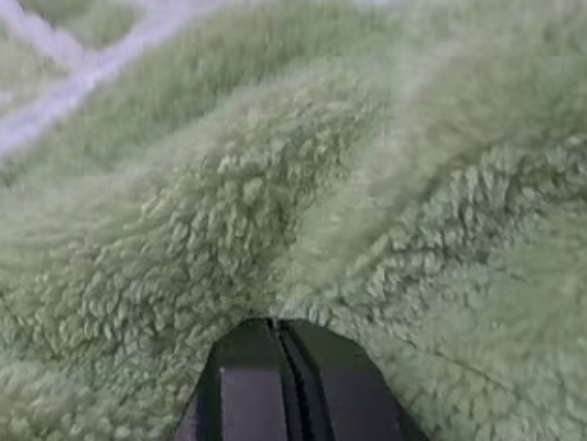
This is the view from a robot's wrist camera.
What's the range from the camera to the spot at (87, 115) (cm)?
about 10.6 centimetres

What's the z-distance of the spot at (119, 334) from the camera (cm)?
about 9.0 centimetres

Depth of the spot at (117, 107) from the viewer (cm)?
about 10.6 centimetres

